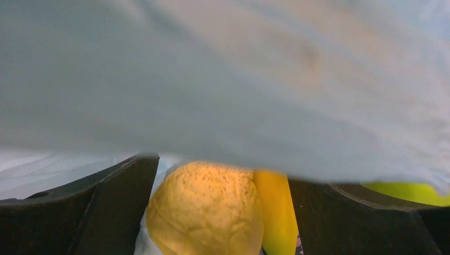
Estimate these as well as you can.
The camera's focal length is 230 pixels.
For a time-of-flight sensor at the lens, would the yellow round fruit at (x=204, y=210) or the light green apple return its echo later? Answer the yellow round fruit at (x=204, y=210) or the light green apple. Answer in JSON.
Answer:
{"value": "the light green apple"}
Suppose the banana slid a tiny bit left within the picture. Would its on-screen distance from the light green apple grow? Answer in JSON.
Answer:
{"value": "yes"}
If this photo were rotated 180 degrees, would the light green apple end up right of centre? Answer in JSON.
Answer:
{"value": "no"}
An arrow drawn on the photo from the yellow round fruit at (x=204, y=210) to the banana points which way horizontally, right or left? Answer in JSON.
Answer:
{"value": "right"}
